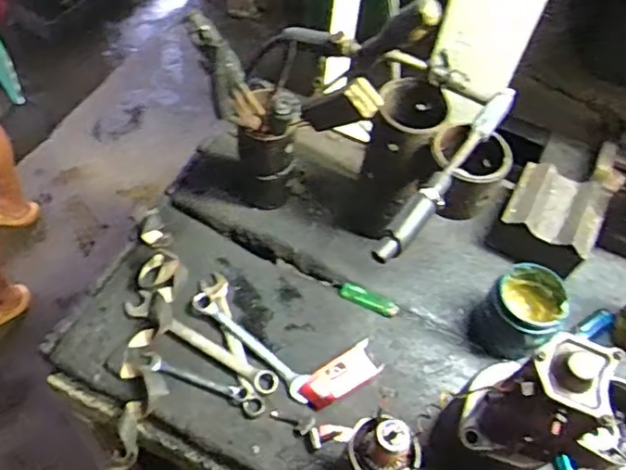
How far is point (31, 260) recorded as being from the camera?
74.88 inches

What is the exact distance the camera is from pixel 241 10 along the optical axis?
2.725m

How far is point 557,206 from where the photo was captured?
86.2cm

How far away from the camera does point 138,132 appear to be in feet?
7.338

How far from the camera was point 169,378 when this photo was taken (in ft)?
2.543

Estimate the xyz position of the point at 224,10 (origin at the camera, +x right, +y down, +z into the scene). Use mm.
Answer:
(-402, -1017, 2782)

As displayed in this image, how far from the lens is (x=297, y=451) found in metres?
0.745

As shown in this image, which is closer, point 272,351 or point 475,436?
point 475,436

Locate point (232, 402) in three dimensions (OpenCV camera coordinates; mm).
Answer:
(-101, 212, 771)

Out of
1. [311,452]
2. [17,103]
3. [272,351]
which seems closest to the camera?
[311,452]

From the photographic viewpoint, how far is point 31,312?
1.729 meters

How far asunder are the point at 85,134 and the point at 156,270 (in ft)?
5.015

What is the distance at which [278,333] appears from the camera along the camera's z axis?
2.736 feet

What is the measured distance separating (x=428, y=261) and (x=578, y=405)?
1.327 ft

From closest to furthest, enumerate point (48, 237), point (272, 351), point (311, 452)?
point (311, 452)
point (272, 351)
point (48, 237)

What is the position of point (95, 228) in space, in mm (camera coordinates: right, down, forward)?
(-717, -21, 2009)

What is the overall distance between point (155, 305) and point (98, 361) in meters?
0.099

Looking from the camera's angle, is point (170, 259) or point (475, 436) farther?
point (170, 259)

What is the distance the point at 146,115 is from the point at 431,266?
5.472 feet

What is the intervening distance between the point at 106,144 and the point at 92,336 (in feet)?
5.018

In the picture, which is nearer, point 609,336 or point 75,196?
point 609,336

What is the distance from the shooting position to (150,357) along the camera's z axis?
31.29 inches

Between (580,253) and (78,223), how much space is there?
1.617 meters
